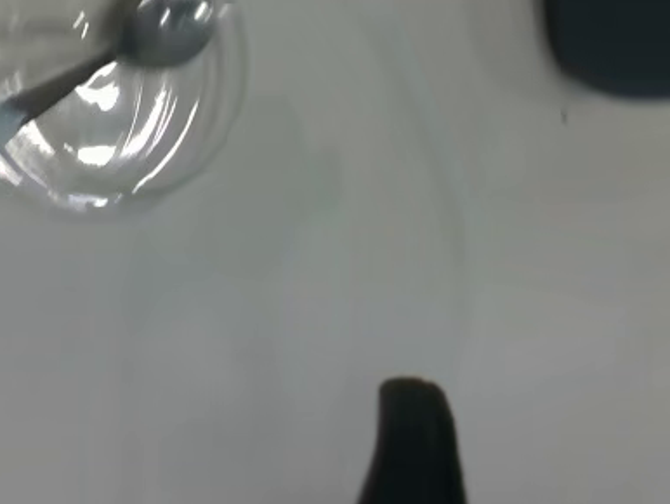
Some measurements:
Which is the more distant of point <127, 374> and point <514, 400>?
point <514, 400>
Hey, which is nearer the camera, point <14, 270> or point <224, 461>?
point <14, 270>
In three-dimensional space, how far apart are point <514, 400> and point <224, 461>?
17.4 cm
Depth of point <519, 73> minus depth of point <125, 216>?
14.9 cm
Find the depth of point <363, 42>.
37.3 cm
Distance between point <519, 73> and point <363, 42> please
10.3 cm
